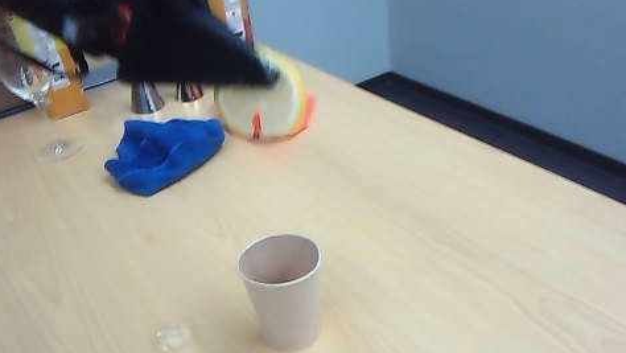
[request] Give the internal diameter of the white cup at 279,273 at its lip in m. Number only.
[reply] 0.066
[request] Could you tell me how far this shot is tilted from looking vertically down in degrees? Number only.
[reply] 58
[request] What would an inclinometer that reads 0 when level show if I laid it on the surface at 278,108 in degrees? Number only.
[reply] 77
